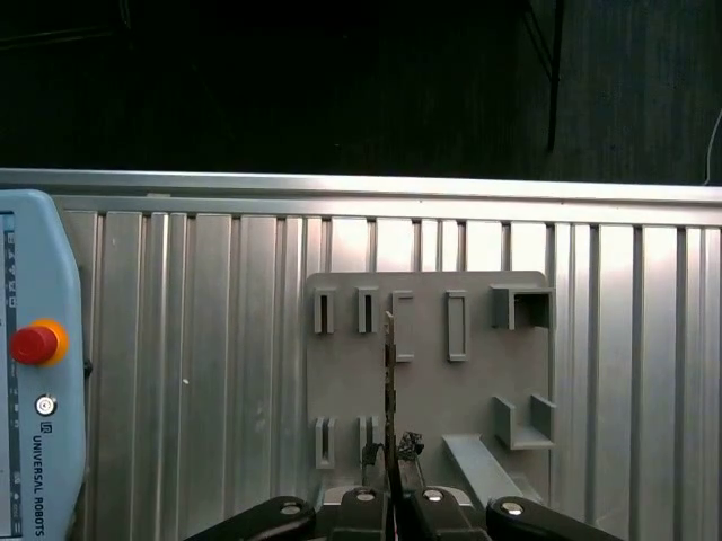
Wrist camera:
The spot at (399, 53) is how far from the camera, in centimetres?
About 118.2 cm
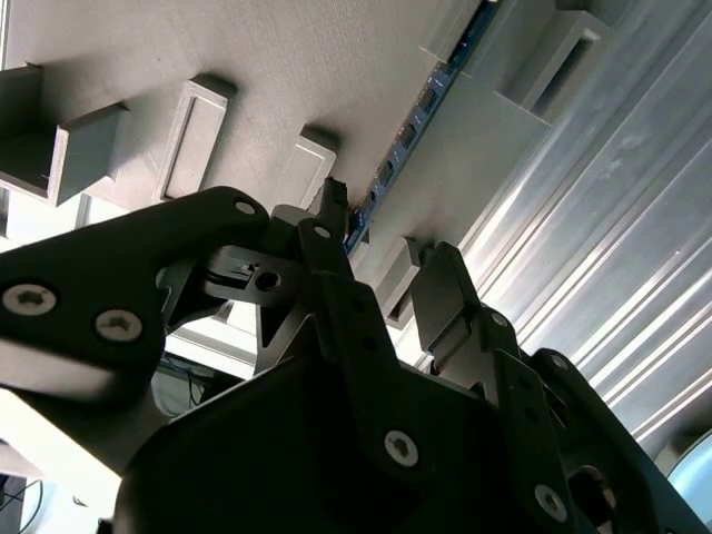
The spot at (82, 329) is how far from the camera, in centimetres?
About 6.3 cm
